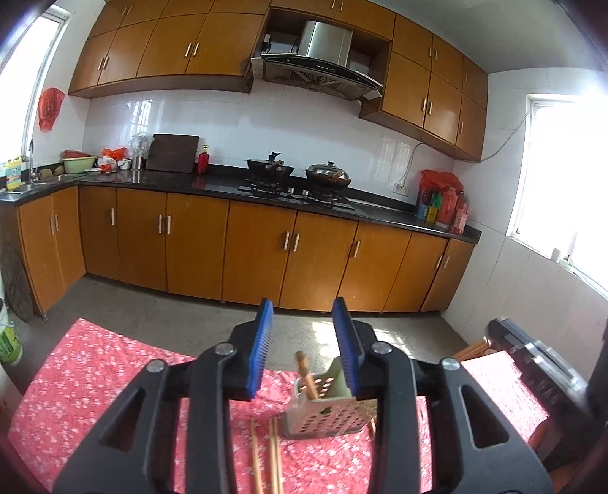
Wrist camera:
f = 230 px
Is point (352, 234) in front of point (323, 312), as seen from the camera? Yes
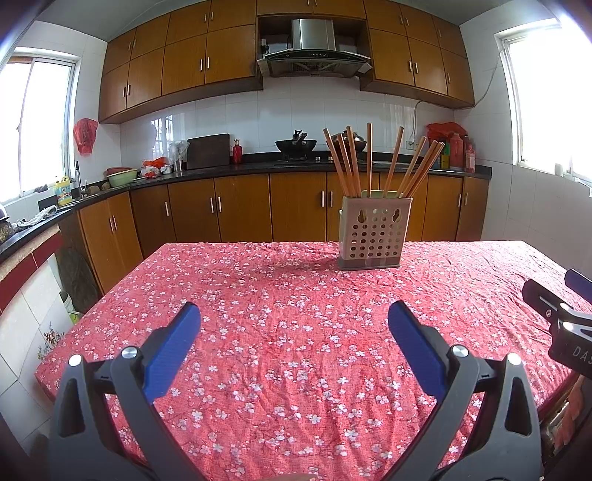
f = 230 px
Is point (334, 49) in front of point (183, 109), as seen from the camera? Yes
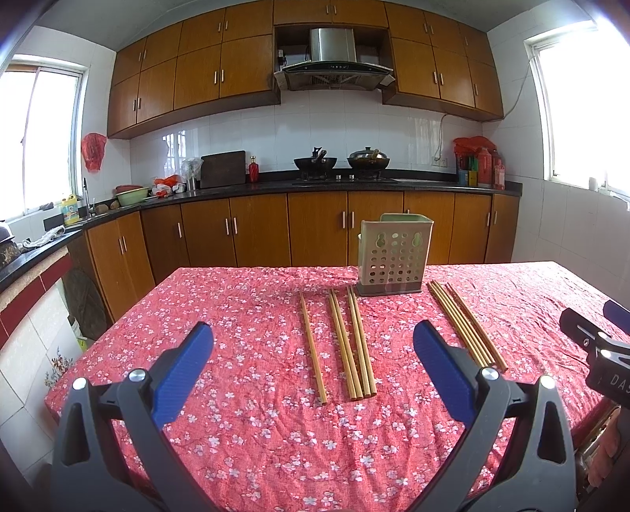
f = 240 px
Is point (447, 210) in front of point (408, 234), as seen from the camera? No
